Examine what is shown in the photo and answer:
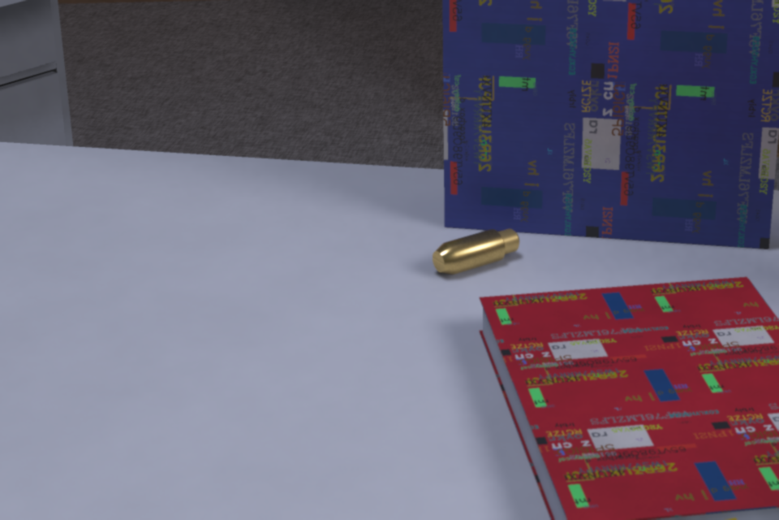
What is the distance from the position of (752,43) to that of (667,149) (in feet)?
0.260

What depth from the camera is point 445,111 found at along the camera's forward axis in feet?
3.298

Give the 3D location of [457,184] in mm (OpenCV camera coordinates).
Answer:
(41, -46, 1023)

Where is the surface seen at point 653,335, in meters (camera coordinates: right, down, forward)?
(0.134, 0.038, 0.861)

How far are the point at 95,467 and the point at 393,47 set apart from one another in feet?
8.874

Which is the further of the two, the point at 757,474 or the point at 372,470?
the point at 372,470

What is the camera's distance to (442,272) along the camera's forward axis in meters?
0.973

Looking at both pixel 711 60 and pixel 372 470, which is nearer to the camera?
pixel 372 470

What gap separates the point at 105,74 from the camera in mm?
3333

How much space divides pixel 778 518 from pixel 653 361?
0.432 ft

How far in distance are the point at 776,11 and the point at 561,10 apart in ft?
0.392

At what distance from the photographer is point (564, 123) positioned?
0.993 metres

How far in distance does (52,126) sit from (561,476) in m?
1.538

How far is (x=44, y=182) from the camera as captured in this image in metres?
1.117

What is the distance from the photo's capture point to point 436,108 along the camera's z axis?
3.120m

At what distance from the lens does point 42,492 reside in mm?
780

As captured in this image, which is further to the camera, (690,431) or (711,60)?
(711,60)

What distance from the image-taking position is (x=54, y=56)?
2.144 metres

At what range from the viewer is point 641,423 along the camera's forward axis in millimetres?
783

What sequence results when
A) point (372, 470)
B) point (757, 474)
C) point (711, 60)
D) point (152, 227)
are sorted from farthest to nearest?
point (152, 227), point (711, 60), point (372, 470), point (757, 474)

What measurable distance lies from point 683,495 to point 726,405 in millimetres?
82

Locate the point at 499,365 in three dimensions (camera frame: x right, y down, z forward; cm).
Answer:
(5.6, 5.3, 86.6)

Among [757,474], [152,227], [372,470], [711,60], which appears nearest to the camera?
[757,474]
